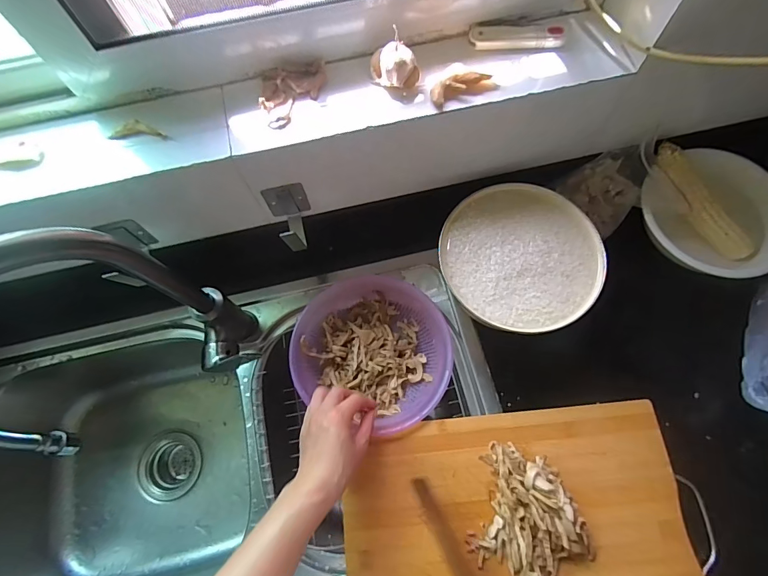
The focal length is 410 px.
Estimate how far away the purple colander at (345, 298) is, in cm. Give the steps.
Opposite edges: (289, 356), (453, 356)
Actual size ≈ 22.8 cm
Apparent size = 453 - 289 = 164 px
Depth = focal length · actual size / apparent size = 410 · 22.8 / 164 = 57.0 cm
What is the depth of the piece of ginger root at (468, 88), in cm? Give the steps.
Opposite edges: (430, 98), (491, 75)
Actual size ≈ 6.9 cm
Apparent size = √((491 - 430)² + (98 - 75)²) = 65 px
Depth = focal length · actual size / apparent size = 410 · 6.9 / 65 = 43.5 cm
